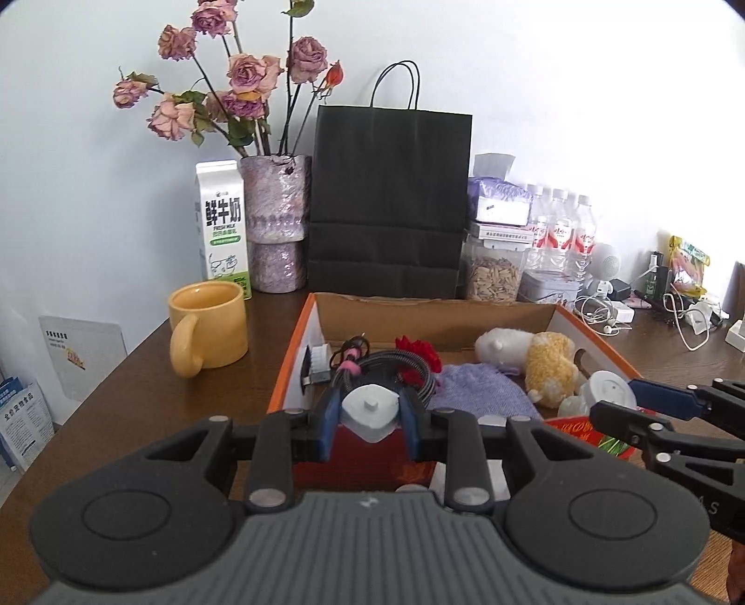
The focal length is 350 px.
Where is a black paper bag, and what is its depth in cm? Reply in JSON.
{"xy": [389, 200], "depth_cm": 53.7}
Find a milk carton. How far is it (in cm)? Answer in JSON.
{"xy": [221, 213], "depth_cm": 48.6}
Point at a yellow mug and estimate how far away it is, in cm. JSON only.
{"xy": [208, 312], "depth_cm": 34.2}
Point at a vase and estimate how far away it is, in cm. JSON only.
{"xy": [275, 181], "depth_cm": 51.0}
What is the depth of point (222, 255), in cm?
51.1
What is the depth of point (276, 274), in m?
0.586
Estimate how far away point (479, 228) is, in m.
0.501
